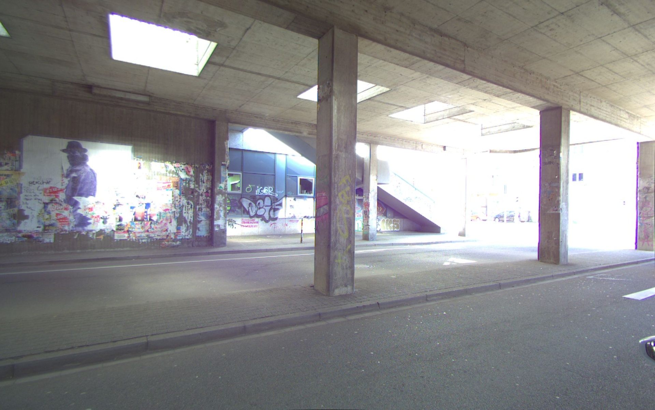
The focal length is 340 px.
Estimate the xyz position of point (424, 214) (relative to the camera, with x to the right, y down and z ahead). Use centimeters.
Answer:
(576, 42, 2048)

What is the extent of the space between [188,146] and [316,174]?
815cm

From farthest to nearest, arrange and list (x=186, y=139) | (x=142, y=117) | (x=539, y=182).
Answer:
(x=186, y=139)
(x=142, y=117)
(x=539, y=182)

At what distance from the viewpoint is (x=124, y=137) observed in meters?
10.9

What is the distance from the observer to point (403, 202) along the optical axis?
19787 millimetres

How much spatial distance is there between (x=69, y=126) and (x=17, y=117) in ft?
3.82

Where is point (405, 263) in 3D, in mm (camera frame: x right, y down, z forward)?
(1980, 1410, 8869)

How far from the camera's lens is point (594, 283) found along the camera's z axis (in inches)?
270

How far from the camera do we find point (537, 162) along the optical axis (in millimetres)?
9482

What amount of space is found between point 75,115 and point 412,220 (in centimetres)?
1839

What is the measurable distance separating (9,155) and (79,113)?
2107 millimetres

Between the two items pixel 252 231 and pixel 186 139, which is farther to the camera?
pixel 252 231

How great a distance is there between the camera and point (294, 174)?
58.6 feet

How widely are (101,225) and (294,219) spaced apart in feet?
29.8

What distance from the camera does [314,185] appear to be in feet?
18.2

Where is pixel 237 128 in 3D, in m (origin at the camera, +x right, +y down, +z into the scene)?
(-4.46, -3.64, 16.26)

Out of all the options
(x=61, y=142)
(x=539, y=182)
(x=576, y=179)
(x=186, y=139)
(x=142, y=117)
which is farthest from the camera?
(x=576, y=179)

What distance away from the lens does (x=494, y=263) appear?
834 centimetres

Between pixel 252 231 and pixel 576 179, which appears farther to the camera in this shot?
pixel 576 179

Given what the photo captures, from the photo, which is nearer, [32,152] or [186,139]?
[32,152]

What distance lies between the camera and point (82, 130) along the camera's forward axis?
10.3 m

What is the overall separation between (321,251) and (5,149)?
10.1 metres

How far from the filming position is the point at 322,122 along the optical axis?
5395mm
